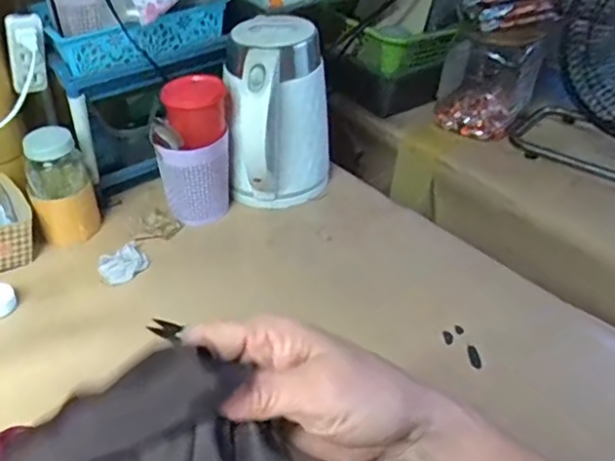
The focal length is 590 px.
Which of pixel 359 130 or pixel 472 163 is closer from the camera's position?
pixel 472 163

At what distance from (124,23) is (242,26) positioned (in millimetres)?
146

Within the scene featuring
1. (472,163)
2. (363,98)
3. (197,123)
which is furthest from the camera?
(363,98)

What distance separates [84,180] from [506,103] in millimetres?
682

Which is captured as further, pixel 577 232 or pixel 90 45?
pixel 577 232

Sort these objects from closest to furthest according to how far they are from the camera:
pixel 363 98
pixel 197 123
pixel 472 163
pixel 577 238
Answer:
pixel 197 123 → pixel 577 238 → pixel 472 163 → pixel 363 98

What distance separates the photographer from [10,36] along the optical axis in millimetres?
676

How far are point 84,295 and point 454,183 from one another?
0.583 m

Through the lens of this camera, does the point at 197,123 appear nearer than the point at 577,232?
Yes

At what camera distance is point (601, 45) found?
2.689 ft

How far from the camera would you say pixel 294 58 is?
728 mm

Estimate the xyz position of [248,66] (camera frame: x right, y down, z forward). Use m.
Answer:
(-0.072, -0.189, 0.676)

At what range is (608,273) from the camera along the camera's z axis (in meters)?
0.842

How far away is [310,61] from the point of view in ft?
2.446

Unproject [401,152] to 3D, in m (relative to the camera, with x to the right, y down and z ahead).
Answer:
(0.146, -0.129, 1.018)

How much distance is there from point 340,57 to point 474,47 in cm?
21.3

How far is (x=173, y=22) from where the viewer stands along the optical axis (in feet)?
2.469

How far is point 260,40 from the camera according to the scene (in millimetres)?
719

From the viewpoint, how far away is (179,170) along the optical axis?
2.371 ft

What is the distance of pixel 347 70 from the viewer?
105.2 centimetres

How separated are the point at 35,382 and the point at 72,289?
136mm

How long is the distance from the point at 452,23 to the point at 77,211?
2.160 feet

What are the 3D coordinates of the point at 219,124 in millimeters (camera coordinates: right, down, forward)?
(-111, -132, 718)
